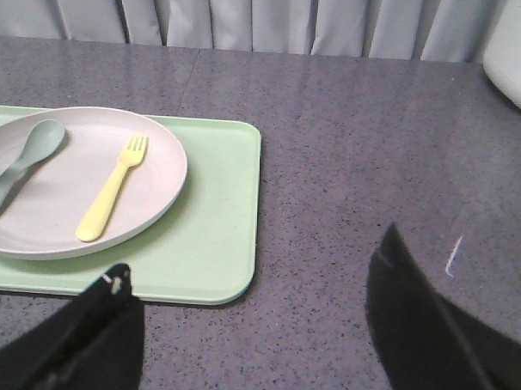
Prompt: You're trying to reach the pale grey-green spoon @ column 45, row 137. Move left or right?
Response: Left.

Prompt: Tell me whether the yellow fork @ column 92, row 225 is left or right of the end effector.
Response: Left.

Prompt: Ignoring left-right and up-down, how far ahead of the fingers along the gripper's axis is the pale grey-green spoon @ column 45, row 137?
Response: Approx. 369 millimeters.

